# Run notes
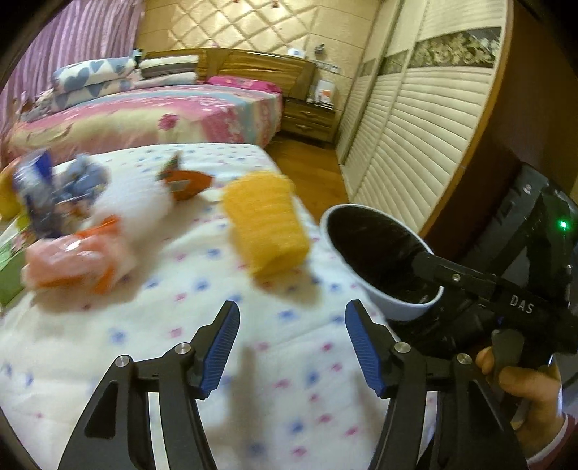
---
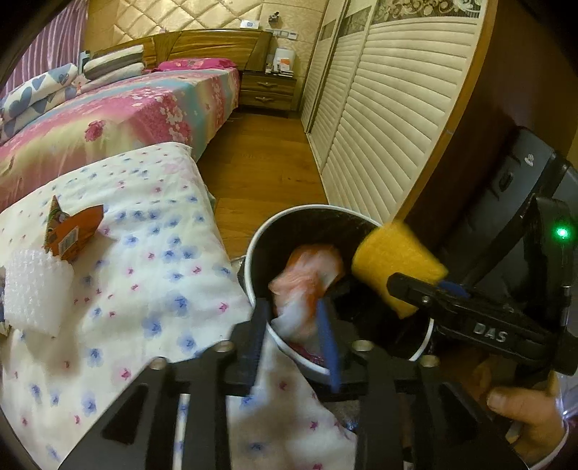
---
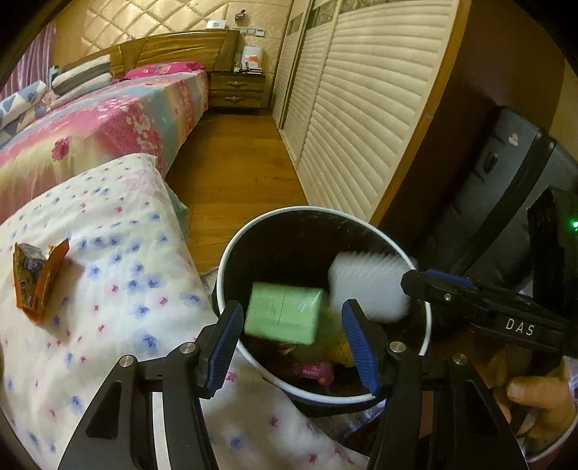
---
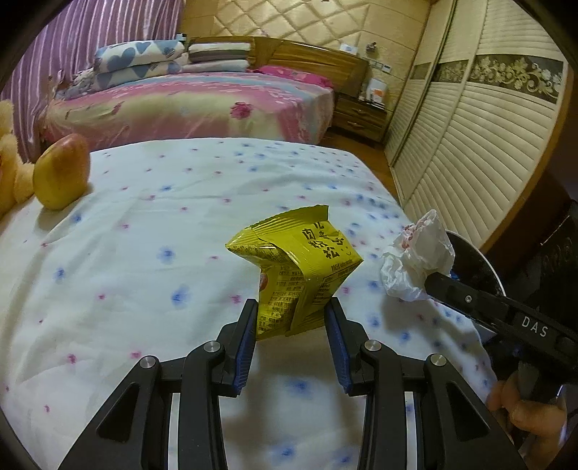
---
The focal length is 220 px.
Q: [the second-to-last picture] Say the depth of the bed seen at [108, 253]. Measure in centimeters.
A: 13.4
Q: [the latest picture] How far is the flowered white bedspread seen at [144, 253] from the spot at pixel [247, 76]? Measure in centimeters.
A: 152.6
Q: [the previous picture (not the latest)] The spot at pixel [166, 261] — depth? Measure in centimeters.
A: 14.5
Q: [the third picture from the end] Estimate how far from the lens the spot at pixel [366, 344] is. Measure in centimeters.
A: 7.8
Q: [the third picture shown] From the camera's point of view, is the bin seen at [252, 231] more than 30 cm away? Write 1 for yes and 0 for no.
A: 0
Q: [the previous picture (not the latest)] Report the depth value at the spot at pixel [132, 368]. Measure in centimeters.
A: 5.7
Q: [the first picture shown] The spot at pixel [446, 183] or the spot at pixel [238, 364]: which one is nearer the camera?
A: spot at pixel [238, 364]
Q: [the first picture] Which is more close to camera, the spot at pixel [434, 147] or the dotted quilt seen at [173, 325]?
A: dotted quilt seen at [173, 325]
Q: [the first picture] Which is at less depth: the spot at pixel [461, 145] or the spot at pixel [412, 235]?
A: spot at pixel [412, 235]
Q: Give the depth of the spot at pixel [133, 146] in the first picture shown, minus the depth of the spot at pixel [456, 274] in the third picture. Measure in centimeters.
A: 7.1
